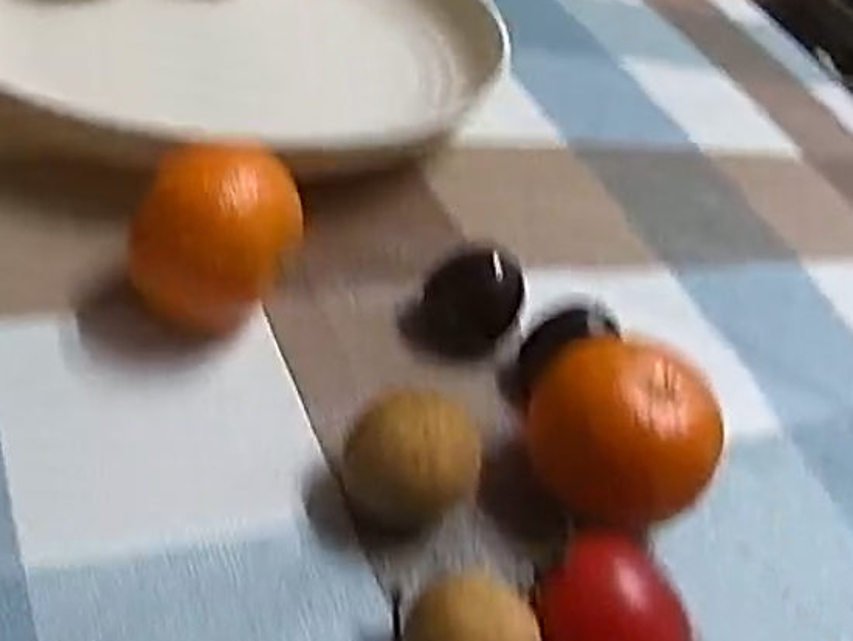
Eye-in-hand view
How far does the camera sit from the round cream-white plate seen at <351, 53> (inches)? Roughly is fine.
12 in.
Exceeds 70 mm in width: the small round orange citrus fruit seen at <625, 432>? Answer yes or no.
No.
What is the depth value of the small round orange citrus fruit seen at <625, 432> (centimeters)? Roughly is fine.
Around 18 cm.
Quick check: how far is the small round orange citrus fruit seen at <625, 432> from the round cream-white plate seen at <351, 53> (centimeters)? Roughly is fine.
About 19 cm.
